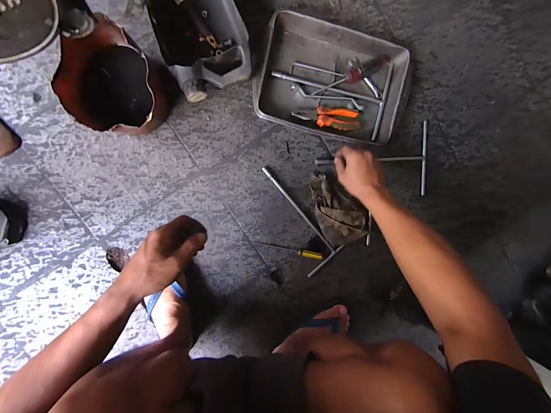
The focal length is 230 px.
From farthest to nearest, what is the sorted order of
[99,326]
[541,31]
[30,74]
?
[541,31] > [30,74] > [99,326]

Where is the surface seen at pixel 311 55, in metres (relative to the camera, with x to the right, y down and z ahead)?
(0.087, -0.369, 0.569)

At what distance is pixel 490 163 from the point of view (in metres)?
0.623

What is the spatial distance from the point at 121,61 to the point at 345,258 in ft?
2.223

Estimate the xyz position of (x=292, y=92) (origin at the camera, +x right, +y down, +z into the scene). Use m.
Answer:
(0.040, -0.276, 0.564)

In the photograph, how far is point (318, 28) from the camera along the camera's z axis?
20.81 inches

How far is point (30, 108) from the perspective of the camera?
50.9cm

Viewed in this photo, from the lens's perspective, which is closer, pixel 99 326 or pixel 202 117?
pixel 99 326

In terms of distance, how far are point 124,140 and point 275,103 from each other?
363 mm

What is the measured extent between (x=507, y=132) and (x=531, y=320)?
1.667 feet

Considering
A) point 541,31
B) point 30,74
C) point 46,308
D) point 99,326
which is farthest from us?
point 541,31

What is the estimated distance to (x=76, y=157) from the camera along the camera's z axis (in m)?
0.529

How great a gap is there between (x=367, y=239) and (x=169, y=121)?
57.9 centimetres

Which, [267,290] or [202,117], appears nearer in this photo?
[202,117]

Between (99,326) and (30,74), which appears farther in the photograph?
(30,74)

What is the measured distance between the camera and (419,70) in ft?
1.962

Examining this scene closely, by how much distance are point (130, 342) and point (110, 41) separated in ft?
2.188

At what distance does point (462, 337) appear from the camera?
0.273 m

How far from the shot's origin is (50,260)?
544 mm

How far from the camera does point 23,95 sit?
50.5cm

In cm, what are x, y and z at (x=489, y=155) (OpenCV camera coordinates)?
(58.0, -13.8, 63.0)

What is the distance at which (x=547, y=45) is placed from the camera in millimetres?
626

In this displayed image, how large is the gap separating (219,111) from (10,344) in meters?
0.742
